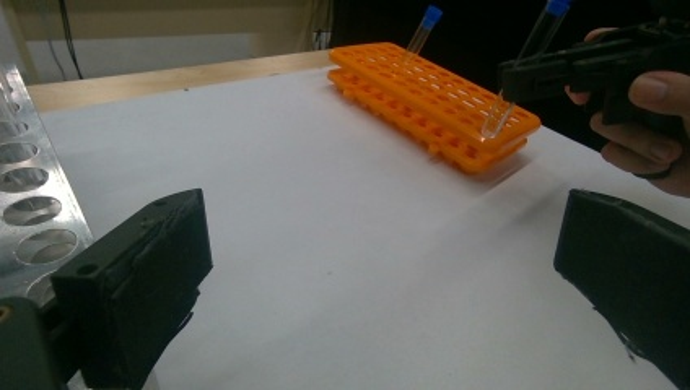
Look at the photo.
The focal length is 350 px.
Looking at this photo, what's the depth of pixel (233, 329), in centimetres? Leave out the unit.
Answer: 19.9
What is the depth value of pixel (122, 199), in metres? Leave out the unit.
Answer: 0.256
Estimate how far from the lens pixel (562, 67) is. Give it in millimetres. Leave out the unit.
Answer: 239
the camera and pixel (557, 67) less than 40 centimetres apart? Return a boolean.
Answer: true
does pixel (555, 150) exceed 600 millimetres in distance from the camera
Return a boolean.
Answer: false
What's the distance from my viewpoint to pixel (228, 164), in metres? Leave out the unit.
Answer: 0.310
